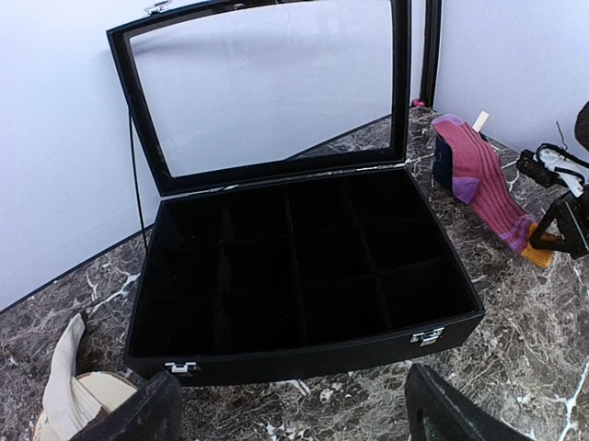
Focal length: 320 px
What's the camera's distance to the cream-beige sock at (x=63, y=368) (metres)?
About 0.281 m from the camera.
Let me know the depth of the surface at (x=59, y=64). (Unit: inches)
The surface at (x=59, y=64) sits about 11.7 in away.
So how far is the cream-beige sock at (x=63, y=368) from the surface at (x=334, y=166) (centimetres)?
My estimate is 43.6 cm.
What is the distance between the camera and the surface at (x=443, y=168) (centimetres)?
The camera is 47.4 cm from the surface at (x=443, y=168).
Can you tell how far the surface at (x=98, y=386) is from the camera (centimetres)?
I'd say 28.8 cm.
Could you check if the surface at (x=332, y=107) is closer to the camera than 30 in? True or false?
True.
